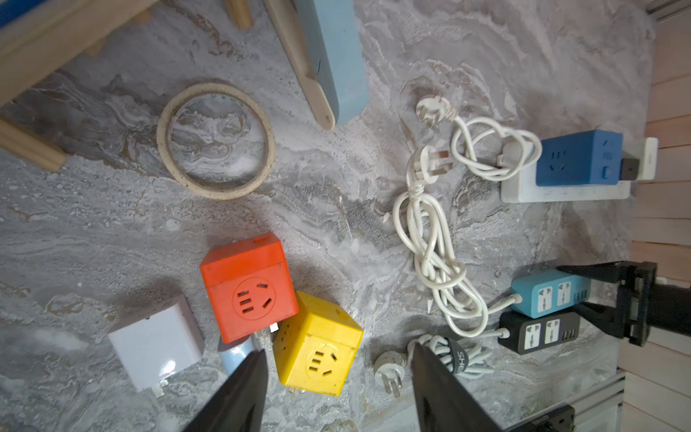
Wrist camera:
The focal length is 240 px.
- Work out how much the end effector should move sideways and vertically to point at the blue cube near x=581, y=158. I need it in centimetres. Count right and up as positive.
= (29, 2)
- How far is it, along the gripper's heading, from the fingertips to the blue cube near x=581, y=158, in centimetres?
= 23
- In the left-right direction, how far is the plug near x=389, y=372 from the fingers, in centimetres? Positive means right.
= 6
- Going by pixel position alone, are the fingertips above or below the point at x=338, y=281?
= below
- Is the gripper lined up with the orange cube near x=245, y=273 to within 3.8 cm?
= no
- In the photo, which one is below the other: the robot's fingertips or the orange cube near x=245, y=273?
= the robot's fingertips
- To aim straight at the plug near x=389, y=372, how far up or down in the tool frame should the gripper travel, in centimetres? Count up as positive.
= -18
